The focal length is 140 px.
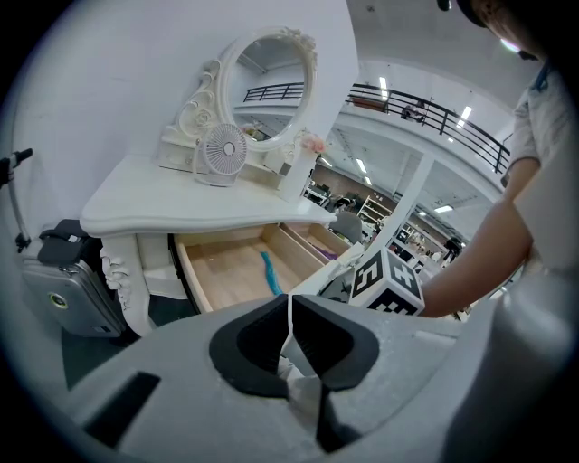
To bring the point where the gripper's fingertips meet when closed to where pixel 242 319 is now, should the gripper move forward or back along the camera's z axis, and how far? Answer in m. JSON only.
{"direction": "back", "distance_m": 0.046}

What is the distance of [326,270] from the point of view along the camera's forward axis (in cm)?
31.6

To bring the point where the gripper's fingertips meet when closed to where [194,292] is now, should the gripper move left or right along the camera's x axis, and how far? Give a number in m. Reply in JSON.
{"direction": "left", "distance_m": 0.146}

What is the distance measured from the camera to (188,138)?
14.98 inches

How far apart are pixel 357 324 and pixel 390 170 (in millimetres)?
4965

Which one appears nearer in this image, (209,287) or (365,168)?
(209,287)

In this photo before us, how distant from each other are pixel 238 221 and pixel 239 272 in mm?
134

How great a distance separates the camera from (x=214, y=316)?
0.212 feet

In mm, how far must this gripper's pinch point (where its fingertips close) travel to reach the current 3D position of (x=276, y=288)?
234

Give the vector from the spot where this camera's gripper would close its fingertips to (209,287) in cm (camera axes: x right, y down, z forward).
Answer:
(-17.4, 6.9, 13.6)

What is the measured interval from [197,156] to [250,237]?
294 mm

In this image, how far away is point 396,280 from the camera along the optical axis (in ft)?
0.355

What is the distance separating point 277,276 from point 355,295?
25.9 centimetres

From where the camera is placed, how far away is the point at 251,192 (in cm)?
47.8

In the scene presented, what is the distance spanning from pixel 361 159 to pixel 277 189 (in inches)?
176.05

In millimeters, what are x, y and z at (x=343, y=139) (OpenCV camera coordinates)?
(1634, -2700, 3573)

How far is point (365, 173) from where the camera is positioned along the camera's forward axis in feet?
13.717

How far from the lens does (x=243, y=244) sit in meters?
0.417

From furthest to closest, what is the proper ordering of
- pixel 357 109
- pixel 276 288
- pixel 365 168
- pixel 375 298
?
pixel 365 168
pixel 357 109
pixel 276 288
pixel 375 298

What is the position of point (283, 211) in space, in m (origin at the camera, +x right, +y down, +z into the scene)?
(-0.020, -0.057, 0.453)

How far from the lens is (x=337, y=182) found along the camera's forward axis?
4.817m

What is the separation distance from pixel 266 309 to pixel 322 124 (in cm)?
114.5

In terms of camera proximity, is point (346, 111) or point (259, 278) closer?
point (259, 278)

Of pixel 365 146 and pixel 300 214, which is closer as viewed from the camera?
pixel 300 214

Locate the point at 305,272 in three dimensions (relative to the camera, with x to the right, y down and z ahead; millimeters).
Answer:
(47, 134, 395)

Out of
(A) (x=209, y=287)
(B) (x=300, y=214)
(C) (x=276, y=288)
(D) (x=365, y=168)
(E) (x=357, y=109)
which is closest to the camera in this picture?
(A) (x=209, y=287)

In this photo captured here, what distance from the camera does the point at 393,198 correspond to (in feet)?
13.532
